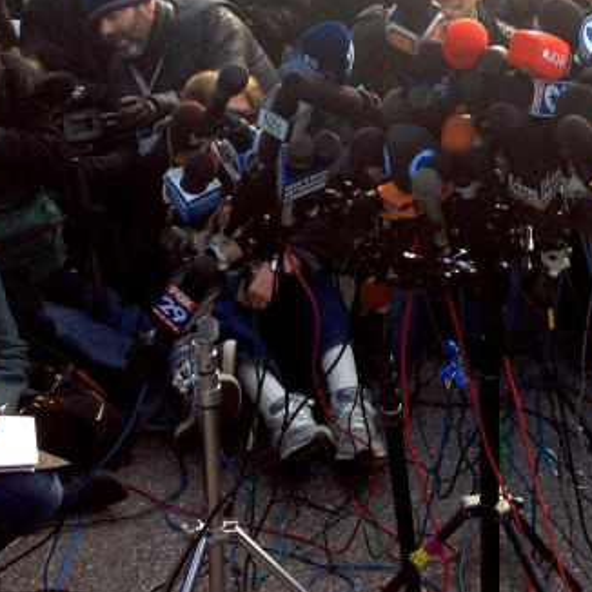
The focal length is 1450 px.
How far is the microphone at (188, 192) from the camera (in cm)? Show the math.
Edges: (195, 151), (195, 228)
Actual size parallel to the image plane ≈ 15.7 cm
Apparent size = 228 − 151 = 77 px
Distance = focal length × actual size ÷ apparent size = 1450 × 15.7 ÷ 77 = 295.6 cm
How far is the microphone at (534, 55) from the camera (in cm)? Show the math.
Edges: (505, 55), (571, 55)
Actual size parallel to the image plane ≈ 11.8 cm
Apparent size = 571 − 505 = 66 px
Distance = focal length × actual size ÷ apparent size = 1450 × 11.8 ÷ 66 = 259.2 cm
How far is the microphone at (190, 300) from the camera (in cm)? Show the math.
Edges: (215, 257), (160, 328)
Actual size parallel to the image plane ≈ 18.1 cm
Apparent size = √((215 − 160)² + (328 − 257)²) = 90 px
Distance = focal length × actual size ÷ apparent size = 1450 × 18.1 ÷ 90 = 291.6 cm
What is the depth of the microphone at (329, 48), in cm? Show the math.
Edges: (334, 20), (334, 82)
Actual size parallel to the image plane ≈ 12.9 cm
Apparent size = 82 − 20 = 62 px
Distance = focal length × actual size ÷ apparent size = 1450 × 12.9 ÷ 62 = 301.7 cm
